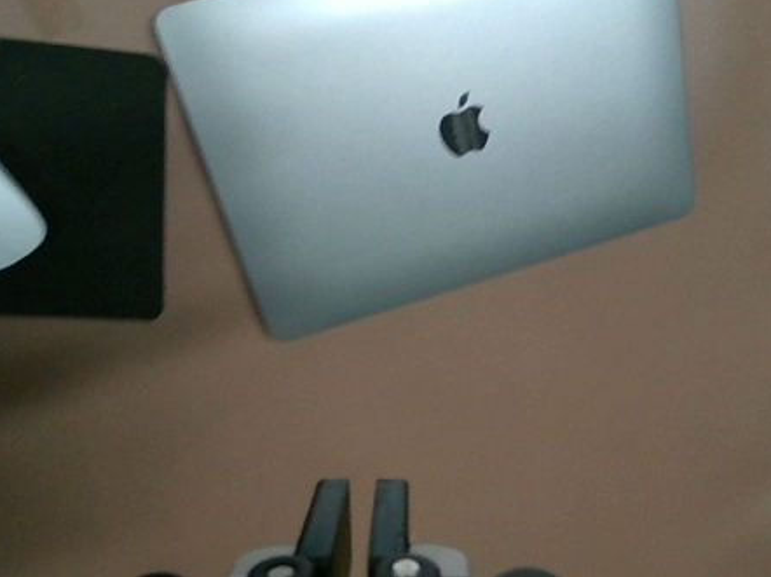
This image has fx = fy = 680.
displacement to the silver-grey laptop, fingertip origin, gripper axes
2.9 centimeters right; 13.0 centimeters up; 25.9 centimeters forward

